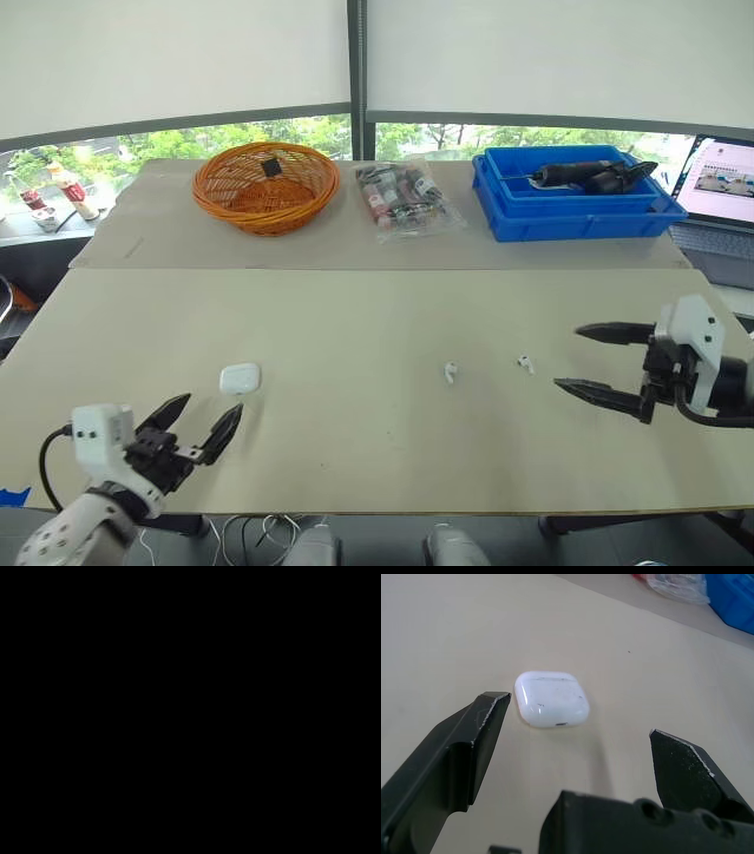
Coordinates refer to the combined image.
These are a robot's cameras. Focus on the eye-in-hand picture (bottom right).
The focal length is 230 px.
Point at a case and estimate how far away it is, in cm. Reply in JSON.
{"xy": [551, 699], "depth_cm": 15.2}
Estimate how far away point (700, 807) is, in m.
0.072
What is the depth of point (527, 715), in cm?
14.4
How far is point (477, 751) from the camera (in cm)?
6.3
